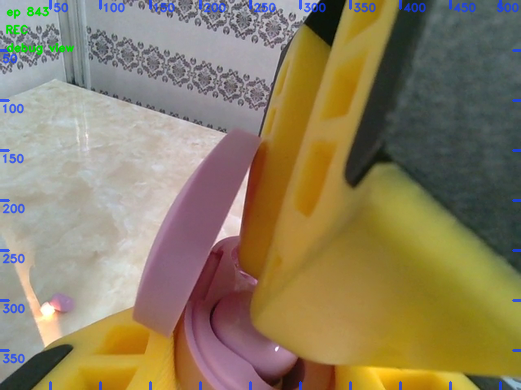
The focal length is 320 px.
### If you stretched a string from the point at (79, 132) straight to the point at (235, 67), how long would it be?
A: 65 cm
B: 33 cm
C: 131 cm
B

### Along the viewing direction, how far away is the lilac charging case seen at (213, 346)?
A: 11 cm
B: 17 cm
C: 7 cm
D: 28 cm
C

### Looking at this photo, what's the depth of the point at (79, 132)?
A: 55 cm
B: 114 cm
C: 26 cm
A

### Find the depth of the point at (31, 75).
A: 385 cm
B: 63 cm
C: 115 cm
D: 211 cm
B

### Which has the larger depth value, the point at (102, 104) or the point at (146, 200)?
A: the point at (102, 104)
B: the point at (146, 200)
A

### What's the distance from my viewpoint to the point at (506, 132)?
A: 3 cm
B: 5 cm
A

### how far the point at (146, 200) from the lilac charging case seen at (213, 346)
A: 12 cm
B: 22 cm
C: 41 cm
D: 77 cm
C

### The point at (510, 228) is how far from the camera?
3 cm

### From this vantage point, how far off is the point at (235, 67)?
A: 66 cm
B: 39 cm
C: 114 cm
A

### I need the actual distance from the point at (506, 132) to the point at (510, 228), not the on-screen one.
1 cm

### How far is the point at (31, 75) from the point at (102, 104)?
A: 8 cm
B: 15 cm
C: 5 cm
B

